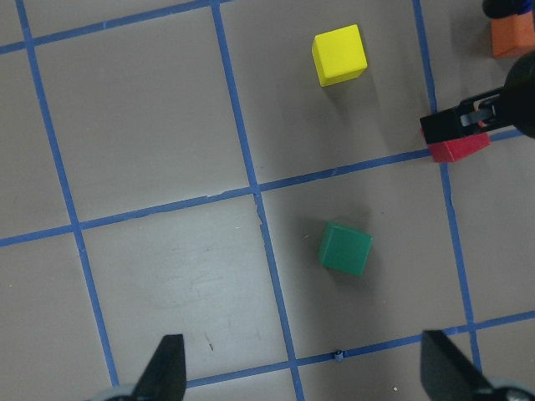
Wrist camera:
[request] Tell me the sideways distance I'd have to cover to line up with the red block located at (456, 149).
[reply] Maybe 0.200 meters to the right.
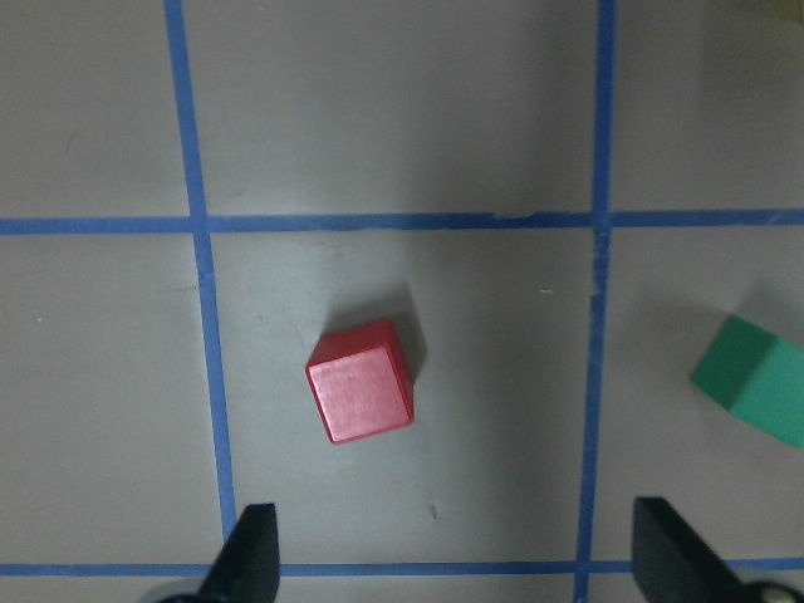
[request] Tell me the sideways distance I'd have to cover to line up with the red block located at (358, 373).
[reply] Maybe 0.037 meters to the left.
